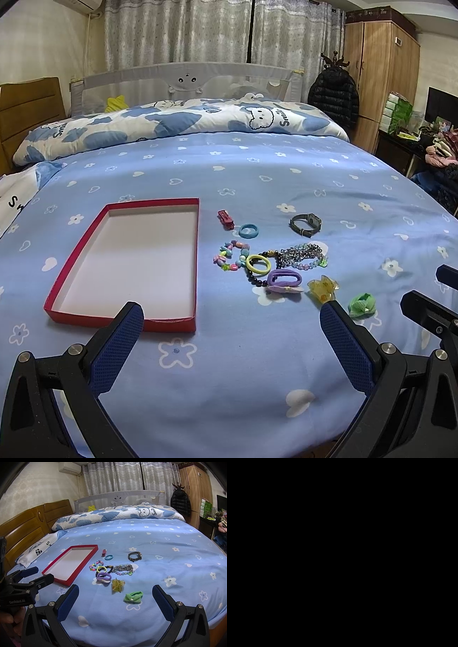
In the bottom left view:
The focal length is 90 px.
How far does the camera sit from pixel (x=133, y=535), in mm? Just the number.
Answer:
572
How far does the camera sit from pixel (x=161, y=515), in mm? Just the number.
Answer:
930
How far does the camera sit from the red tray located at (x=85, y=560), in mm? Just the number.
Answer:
365
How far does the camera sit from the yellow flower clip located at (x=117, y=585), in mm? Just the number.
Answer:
248
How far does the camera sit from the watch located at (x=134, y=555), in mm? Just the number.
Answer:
385
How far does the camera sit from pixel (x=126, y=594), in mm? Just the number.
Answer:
215
